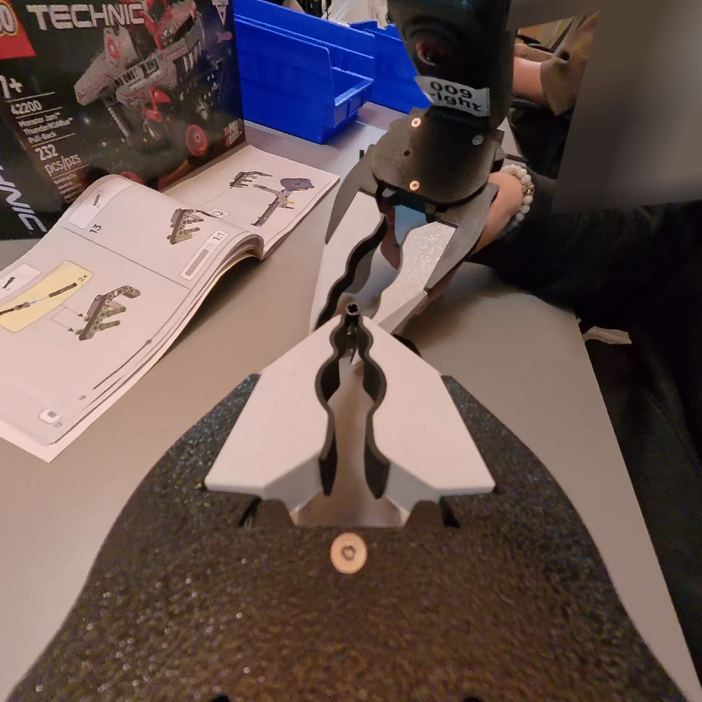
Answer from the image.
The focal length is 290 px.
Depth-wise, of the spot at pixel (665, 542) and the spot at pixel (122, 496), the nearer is the spot at pixel (122, 496).
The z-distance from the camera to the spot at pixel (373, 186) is 19.0cm.
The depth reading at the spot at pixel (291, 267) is 26.0cm.
